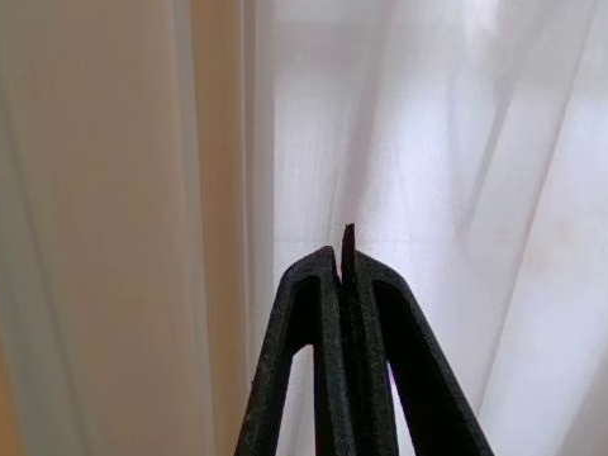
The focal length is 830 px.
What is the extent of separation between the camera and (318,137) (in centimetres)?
60.9

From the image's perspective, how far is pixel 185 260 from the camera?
1.792ft

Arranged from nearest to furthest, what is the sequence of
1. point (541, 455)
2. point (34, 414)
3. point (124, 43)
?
point (124, 43)
point (34, 414)
point (541, 455)

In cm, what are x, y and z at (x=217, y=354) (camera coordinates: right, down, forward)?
(-6.2, 9.1, 58.4)

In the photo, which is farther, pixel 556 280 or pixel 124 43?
pixel 556 280

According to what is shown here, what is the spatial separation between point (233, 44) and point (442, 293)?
0.396 metres

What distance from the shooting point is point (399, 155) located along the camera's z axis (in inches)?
25.66

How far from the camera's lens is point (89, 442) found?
723mm

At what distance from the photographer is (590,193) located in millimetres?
708

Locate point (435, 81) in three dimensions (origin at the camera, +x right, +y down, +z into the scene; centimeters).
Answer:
(9.2, -10.2, 60.5)

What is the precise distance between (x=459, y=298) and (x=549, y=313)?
0.114 m

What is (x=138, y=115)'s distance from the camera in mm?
482

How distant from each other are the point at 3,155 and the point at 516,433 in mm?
673

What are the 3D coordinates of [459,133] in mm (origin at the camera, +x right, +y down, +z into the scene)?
(116, -69, 637)

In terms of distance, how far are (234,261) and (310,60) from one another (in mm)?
146

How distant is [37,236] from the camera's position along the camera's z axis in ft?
1.860

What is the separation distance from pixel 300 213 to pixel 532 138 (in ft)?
0.607

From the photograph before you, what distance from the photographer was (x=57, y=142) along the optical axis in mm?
514

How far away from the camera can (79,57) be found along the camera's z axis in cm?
46.9

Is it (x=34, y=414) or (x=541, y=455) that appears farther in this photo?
(x=541, y=455)

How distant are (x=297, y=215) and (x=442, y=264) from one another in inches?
6.40

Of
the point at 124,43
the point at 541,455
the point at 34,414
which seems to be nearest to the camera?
the point at 124,43
